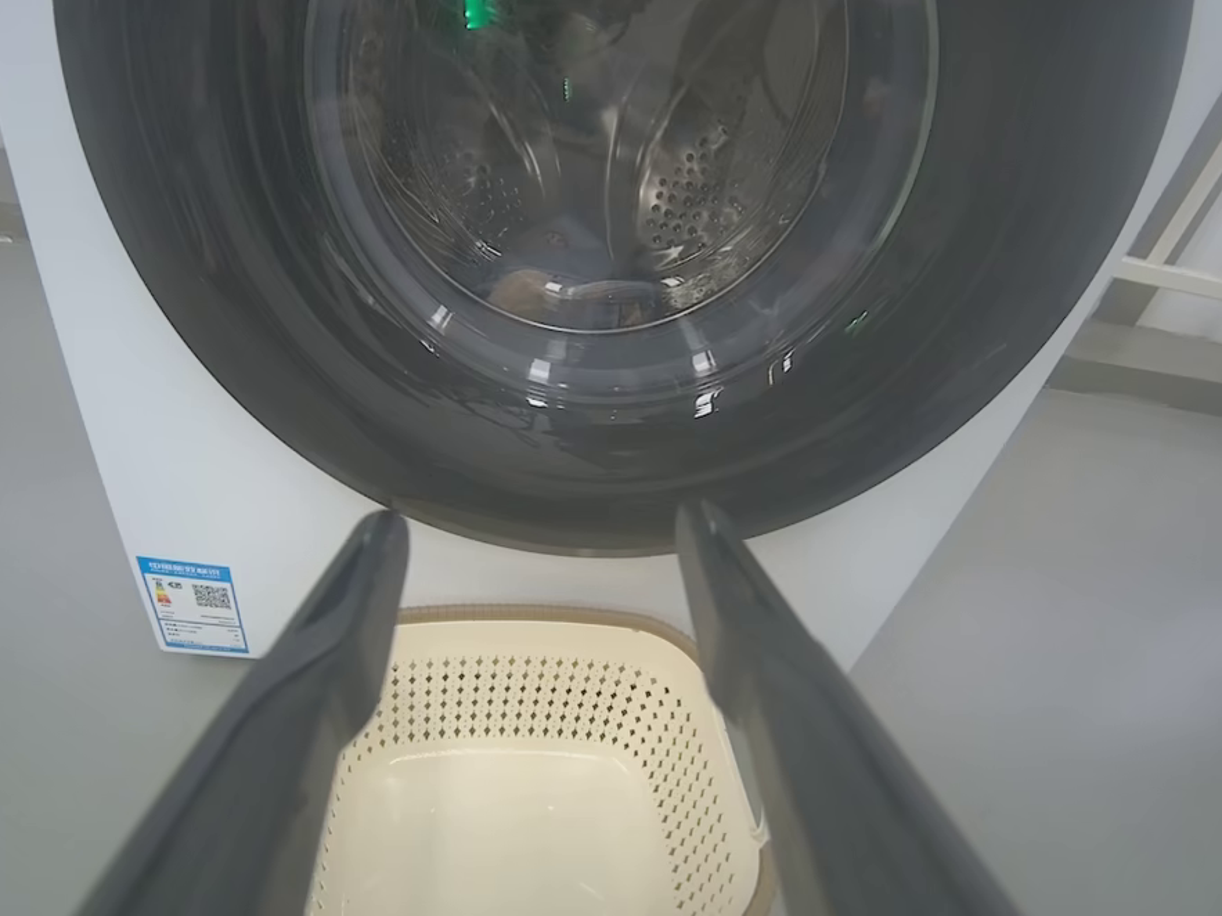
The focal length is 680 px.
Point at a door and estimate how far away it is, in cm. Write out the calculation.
Position in the image: (204, 267)
Opposite edges: (119, 238), (1114, 238)
Span in pixels = 1114 - 119 = 995 px
Actual span ≈ 44.1 cm
Depth = focal length * actual span / span in pixels = 680 * 44.1 / 995 = 30.1 cm
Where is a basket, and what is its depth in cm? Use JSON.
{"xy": [529, 633], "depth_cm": 47.5}
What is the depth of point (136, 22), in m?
0.248
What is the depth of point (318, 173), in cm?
32.3
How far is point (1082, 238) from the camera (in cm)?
29.6
